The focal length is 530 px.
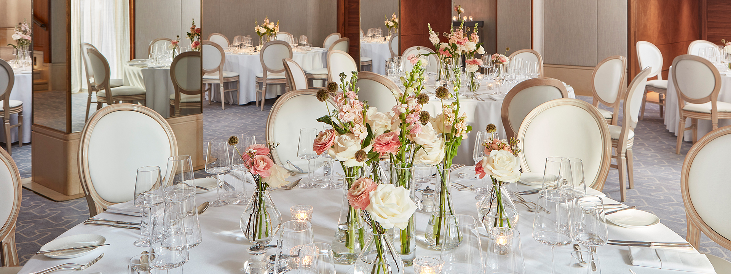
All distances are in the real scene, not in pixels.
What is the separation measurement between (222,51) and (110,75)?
3.74m

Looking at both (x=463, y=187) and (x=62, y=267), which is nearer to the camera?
(x=62, y=267)

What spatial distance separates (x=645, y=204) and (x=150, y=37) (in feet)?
12.7

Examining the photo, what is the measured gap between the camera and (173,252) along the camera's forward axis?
1.12 metres

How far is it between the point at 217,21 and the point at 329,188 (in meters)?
8.46

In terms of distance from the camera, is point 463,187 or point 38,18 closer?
point 463,187

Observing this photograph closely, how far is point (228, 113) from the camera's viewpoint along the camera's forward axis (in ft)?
25.0

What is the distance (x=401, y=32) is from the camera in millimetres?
7922

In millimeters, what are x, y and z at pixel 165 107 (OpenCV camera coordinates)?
(-1615, -236, 4289)

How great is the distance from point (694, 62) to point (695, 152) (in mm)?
3708

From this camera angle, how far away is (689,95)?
199 inches

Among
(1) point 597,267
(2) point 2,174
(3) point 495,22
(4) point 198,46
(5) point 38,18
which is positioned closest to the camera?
(1) point 597,267

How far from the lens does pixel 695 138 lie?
5.23 meters

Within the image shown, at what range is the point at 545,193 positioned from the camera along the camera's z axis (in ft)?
3.96

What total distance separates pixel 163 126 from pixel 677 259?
1976 mm

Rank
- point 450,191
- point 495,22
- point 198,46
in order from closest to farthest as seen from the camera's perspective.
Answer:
point 450,191 → point 198,46 → point 495,22

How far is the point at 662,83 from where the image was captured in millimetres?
6551

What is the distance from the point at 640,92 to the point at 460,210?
2.96 metres

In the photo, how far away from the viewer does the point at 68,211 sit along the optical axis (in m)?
3.57

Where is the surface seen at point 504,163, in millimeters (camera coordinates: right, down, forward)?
(331, 63, 1262)

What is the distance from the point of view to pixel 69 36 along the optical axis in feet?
12.0

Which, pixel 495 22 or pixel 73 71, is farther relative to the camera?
pixel 495 22

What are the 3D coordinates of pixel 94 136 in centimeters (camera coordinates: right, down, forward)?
(-108, 0, 212)
